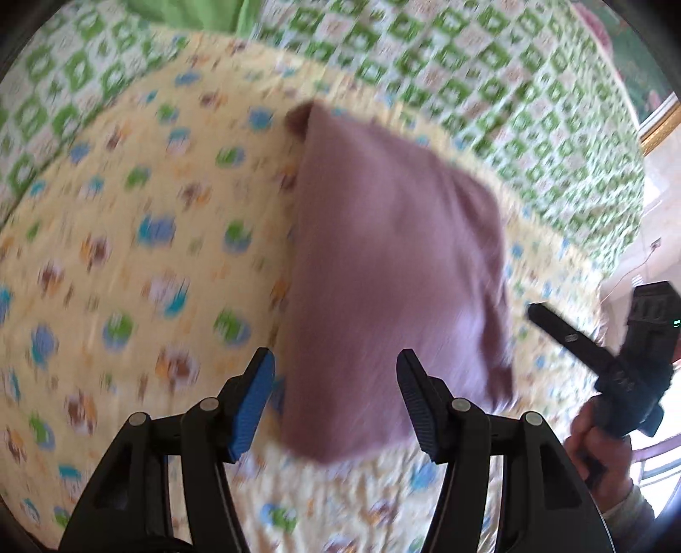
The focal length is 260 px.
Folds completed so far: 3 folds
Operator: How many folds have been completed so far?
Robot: So far, 3 folds have been completed.
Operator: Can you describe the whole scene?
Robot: A mauve piece of cloth lies on a pale yellow printed fabric, with a green-and-white checked fabric beyond it. Black gripper fingers reach in from the bottom edge, and a hand holds another black gripper device at the right.
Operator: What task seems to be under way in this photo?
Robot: A piece of fabric, possibly a garment, seems to be getting handled or folded with grippers.
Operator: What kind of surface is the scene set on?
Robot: It is set on a soft surface, likely a bed, covered with patterned fabric.
Operator: nearer the camera? the spot at [187, 363] or the spot at [257, 372]
Tell me briefly.
Robot: The spot at [257, 372], by the look of it.
Operator: Quick one: depth of the yellow cartoon-print quilt near [128, 255] (centimetres)? Tell me briefly.
Robot: Approximately 15.0 cm.
